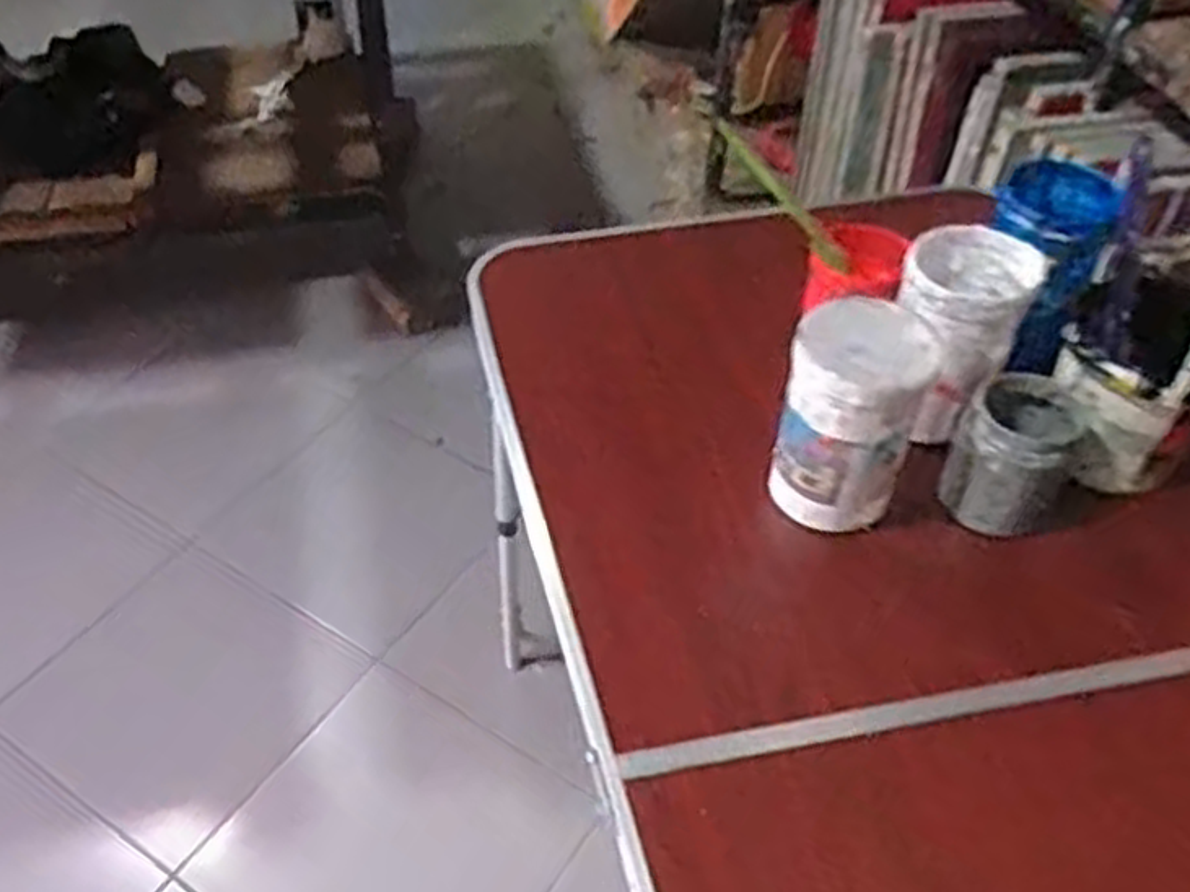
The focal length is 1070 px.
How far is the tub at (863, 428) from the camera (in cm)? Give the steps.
Endpoints: (883, 300), (808, 529)
Real size ≈ 17.5 cm
Apparent size = √((883 - 808)² + (529 - 300)²) = 241 px
Distance from the camera = focal length · real size / apparent size = 1070 · 17.5 / 241 = 77.7 cm
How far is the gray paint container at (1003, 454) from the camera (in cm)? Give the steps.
Endpoints: (1047, 377), (978, 534)
Real size ≈ 13.1 cm
Apparent size = √((1047 - 978)² + (534 - 377)²) = 171 px
Distance from the camera = focal length · real size / apparent size = 1070 · 13.1 / 171 = 82.0 cm
